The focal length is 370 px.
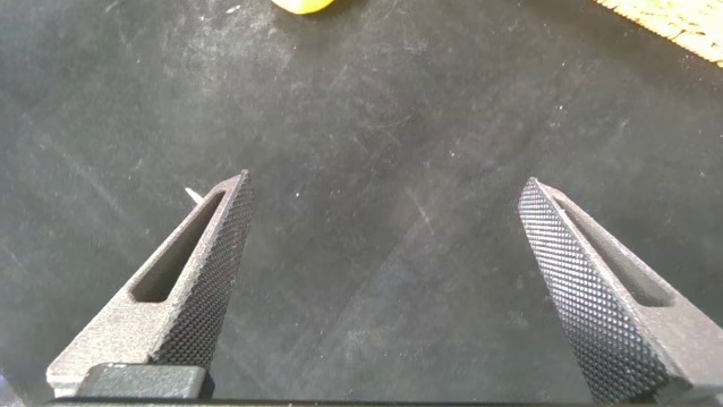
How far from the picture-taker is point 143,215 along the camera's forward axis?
264 mm

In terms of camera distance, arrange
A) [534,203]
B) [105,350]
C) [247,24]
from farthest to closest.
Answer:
[247,24], [534,203], [105,350]

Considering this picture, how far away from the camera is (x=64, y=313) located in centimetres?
26.1

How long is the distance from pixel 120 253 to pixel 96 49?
0.17 metres

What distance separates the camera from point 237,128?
0.871ft

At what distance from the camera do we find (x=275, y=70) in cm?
26.8

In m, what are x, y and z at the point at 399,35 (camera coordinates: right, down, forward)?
(0.027, -0.118, 0.261)

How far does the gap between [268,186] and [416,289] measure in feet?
0.40

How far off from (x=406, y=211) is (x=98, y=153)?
237 mm

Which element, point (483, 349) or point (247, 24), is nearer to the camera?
point (483, 349)

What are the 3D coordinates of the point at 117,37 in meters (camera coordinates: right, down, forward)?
(-0.197, -0.133, 0.293)

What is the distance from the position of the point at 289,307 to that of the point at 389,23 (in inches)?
8.24

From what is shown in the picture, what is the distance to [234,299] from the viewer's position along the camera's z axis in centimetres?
24.6

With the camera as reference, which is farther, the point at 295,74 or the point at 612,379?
the point at 295,74

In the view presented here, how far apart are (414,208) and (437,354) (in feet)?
0.30

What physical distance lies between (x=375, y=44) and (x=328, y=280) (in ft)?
0.55

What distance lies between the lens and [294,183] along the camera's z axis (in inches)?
9.99

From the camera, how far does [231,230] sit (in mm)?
109

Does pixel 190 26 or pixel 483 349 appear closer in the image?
pixel 483 349

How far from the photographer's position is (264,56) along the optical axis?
27.1 cm

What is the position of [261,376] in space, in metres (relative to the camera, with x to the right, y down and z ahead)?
(-0.065, 0.112, 0.235)

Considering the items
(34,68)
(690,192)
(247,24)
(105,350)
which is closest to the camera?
(105,350)

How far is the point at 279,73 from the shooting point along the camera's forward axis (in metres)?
0.27
